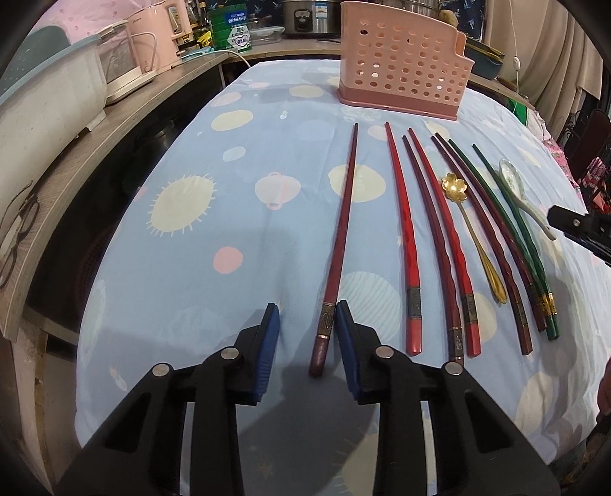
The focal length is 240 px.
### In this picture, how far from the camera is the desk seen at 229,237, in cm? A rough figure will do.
15

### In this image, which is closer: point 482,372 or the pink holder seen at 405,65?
point 482,372

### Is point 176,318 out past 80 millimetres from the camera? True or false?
True

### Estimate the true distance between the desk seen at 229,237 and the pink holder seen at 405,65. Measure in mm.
278

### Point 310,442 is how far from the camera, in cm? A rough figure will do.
9

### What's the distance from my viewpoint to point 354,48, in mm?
194

